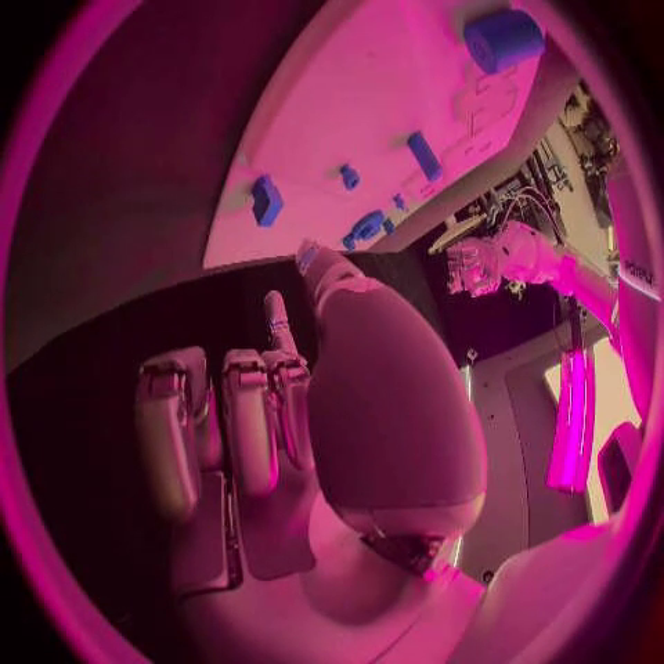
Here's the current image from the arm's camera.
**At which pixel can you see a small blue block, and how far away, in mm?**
(266, 201), 114 mm

